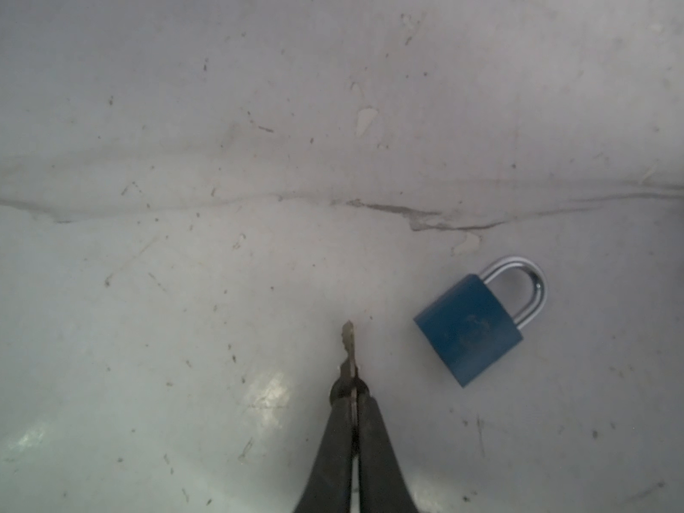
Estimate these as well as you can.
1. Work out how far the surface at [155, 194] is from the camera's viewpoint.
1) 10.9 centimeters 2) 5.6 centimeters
1
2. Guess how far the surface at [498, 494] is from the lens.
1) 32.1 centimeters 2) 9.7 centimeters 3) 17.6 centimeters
2
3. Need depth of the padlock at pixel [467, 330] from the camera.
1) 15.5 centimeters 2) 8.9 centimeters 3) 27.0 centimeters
2
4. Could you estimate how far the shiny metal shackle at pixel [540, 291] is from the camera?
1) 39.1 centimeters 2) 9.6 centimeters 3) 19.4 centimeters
2
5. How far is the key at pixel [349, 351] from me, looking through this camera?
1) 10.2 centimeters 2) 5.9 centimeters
1
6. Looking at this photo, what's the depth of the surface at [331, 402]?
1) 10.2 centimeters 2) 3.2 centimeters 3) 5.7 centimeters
1
